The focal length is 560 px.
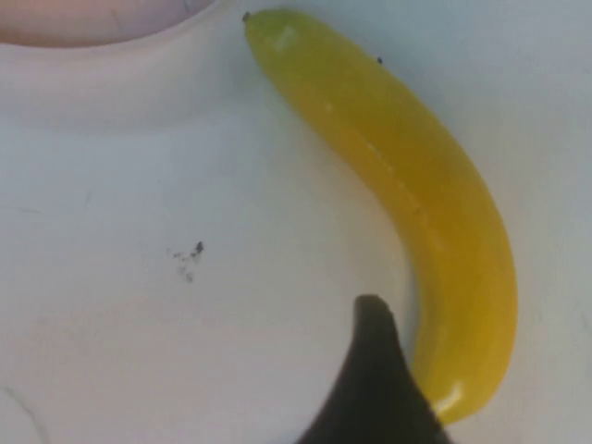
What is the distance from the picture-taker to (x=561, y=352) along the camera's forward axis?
26.9cm

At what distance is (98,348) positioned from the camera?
21.8 cm

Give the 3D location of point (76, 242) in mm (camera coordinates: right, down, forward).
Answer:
(-87, 4, 226)

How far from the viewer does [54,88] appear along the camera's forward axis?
23.7 centimetres

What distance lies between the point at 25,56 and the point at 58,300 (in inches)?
4.07

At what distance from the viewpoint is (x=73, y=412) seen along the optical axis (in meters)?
0.211

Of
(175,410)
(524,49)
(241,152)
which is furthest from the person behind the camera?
(524,49)

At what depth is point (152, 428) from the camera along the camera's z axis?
217 mm

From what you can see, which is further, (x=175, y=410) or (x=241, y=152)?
(x=241, y=152)

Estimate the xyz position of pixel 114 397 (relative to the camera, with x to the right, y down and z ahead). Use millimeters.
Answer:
(-69, 62, 216)

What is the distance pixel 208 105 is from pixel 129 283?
8.7 centimetres

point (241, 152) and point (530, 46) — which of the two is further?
point (530, 46)

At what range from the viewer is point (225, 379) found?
22.8 centimetres

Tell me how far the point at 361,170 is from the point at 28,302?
0.143 metres

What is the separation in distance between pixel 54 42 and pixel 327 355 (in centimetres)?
17.9

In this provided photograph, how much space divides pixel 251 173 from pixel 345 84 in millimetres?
56

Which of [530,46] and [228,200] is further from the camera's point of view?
[530,46]

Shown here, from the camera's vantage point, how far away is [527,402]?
25.7 cm

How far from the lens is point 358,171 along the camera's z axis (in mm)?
242

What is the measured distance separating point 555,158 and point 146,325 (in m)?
0.221

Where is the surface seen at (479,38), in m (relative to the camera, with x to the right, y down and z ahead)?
(0.098, -0.104, 0.300)

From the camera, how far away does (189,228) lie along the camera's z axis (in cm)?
23.9

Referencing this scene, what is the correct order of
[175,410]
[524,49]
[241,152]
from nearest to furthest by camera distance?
[175,410] < [241,152] < [524,49]
